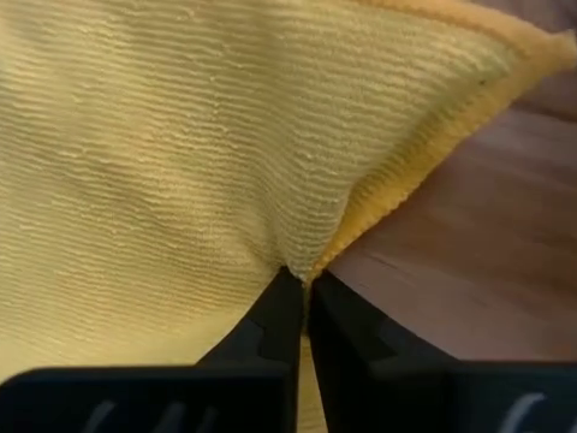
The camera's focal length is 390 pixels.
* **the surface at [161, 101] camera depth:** 4.1 inches
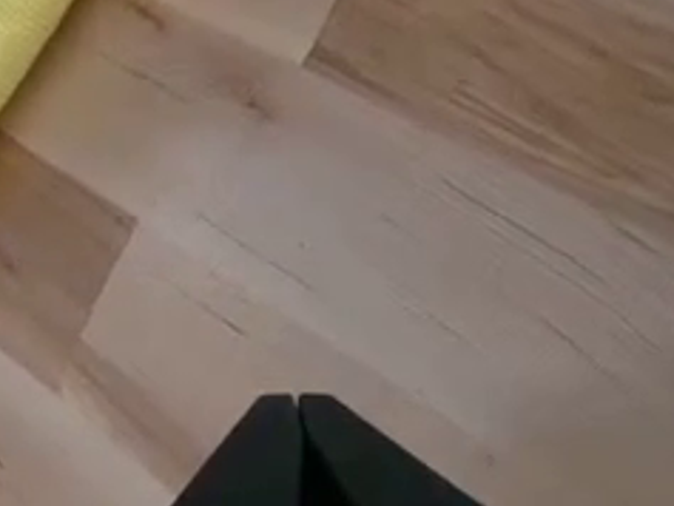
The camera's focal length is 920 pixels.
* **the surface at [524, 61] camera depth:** 6.7 inches
